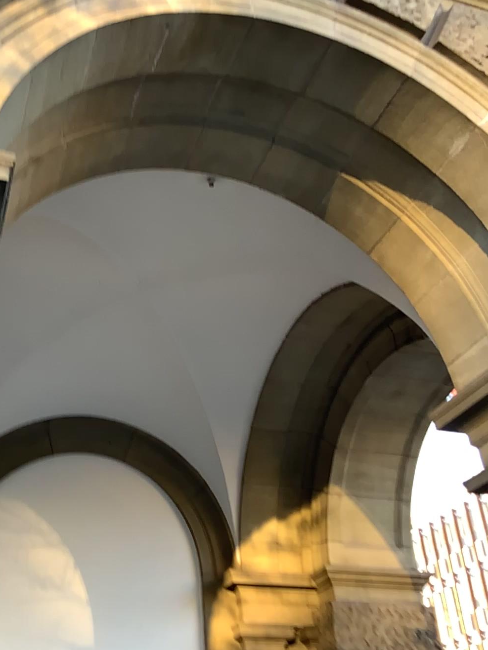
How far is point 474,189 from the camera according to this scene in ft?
12.8

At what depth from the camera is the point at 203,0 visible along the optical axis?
11.3 feet

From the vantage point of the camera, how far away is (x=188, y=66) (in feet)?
12.2

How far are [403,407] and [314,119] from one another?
1.61 metres

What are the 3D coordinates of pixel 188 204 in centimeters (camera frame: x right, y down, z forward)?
(-33, -72, 469)

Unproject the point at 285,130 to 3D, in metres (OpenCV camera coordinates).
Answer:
(0.22, -1.04, 4.20)

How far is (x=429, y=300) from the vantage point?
432cm

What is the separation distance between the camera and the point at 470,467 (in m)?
3.89

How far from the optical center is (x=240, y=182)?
4.53m

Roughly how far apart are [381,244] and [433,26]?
3.81 feet

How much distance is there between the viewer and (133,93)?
12.3 ft

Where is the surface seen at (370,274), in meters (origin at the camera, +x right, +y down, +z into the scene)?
(0.76, -0.30, 4.77)

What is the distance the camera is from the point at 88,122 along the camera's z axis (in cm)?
372

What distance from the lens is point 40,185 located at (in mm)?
3898
